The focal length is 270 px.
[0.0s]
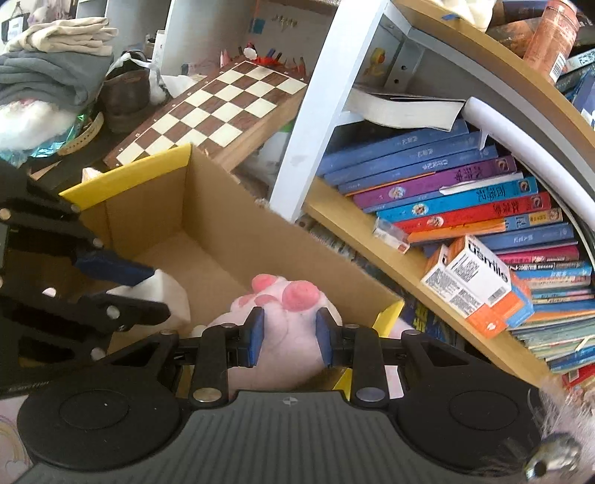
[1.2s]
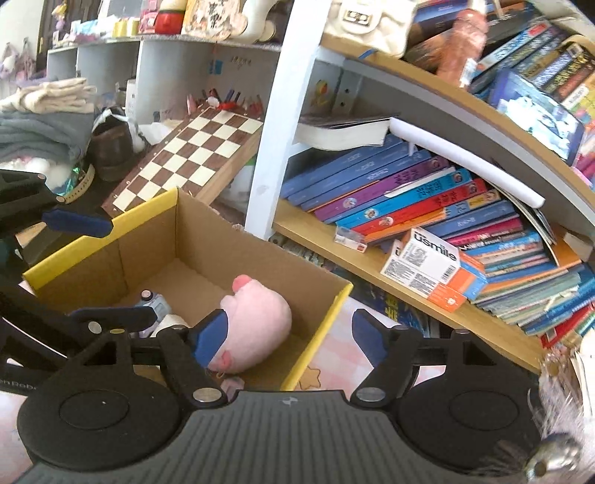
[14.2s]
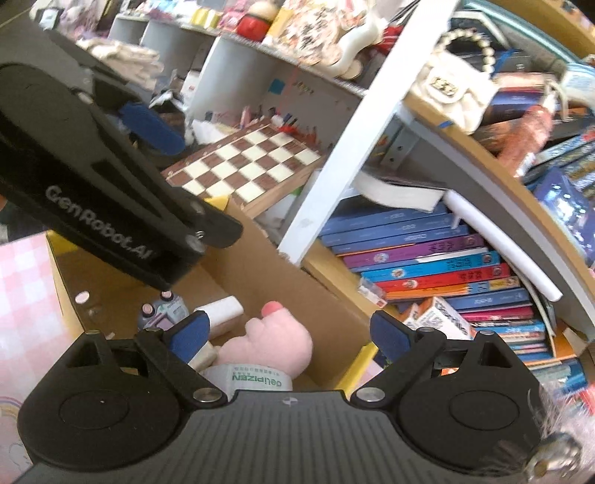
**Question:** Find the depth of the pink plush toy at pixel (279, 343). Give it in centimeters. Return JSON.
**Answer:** {"result_cm": 25.4}

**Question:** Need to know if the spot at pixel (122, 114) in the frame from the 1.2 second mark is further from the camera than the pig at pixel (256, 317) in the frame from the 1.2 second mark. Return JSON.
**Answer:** {"result": true}

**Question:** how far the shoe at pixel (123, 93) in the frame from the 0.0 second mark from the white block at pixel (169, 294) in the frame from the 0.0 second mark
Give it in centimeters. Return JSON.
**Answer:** {"result_cm": 32.1}

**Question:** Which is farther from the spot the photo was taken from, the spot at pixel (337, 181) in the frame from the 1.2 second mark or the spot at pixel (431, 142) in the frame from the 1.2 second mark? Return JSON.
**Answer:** {"result": "spot at pixel (337, 181) in the frame from the 1.2 second mark"}

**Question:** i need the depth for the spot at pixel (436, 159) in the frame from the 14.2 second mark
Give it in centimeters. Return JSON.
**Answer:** {"result_cm": 51.6}

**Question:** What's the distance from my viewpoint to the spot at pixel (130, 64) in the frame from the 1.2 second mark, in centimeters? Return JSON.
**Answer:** {"result_cm": 72.4}

